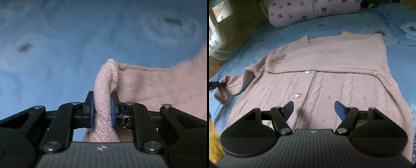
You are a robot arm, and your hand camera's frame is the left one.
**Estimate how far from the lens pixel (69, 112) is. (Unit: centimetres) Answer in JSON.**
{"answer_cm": 9.5}

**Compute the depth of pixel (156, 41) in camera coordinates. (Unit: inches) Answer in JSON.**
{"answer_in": 14.1}

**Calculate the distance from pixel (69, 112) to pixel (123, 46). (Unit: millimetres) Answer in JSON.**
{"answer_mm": 292}

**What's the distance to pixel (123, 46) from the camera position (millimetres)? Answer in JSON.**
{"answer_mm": 362}

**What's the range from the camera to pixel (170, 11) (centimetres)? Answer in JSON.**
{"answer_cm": 45.2}

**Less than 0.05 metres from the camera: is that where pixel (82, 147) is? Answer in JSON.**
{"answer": false}

